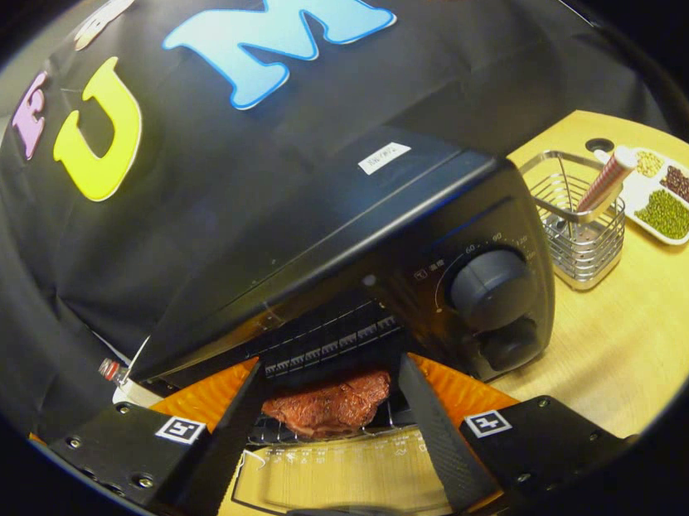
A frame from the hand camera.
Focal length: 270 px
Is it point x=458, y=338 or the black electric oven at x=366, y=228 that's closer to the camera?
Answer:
the black electric oven at x=366, y=228
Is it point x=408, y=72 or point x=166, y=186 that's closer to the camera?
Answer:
point x=408, y=72
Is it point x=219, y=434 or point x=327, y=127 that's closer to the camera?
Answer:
point x=219, y=434
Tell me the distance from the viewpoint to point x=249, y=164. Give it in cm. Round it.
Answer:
38 cm
